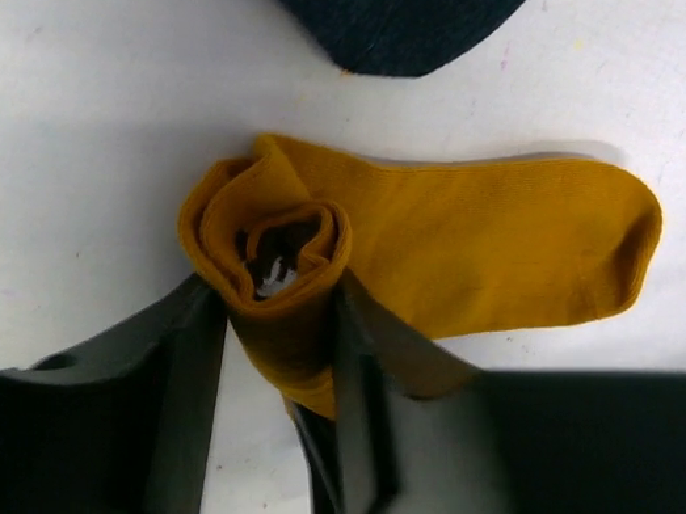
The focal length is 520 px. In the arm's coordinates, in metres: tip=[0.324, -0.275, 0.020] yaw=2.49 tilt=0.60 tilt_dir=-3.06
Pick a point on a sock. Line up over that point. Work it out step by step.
Sock: pixel (514, 244)
Going straight down, the gripper lands at: (278, 270)
Error right in the picture ≈ 0.093 m
Error up in the picture ≈ -0.013 m (measured in the arm's xy plane; from this camera angle, the point appears above the landing spot)
Picture right, in the arm's axes = (cos(yaw), sin(yaw)) = (cos(2.49), sin(2.49)) = (-0.795, 0.606)
Picture up, in the arm's axes = (-sin(yaw), cos(yaw)) = (-0.606, -0.795)
Move = error right × picture right + error up × picture up = 0.093 × (-0.795, 0.606) + (-0.013) × (-0.606, -0.795) = (-0.066, 0.067) m
New position = tip + move = (0.324, -0.275) + (-0.066, 0.067) = (0.258, -0.208) m
Length of the move = √((-0.066)² + 0.067²) = 0.094 m
Lined up already (within 0.02 m)? 0.094 ≥ 0.02, so no
